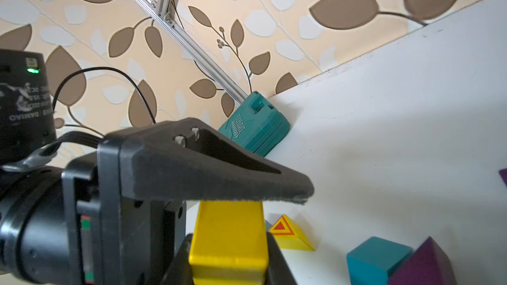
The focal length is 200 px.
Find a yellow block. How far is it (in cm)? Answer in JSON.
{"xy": [228, 259], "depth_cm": 7.3}
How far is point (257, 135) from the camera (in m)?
0.40
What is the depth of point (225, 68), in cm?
71.0
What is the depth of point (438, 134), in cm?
18.8
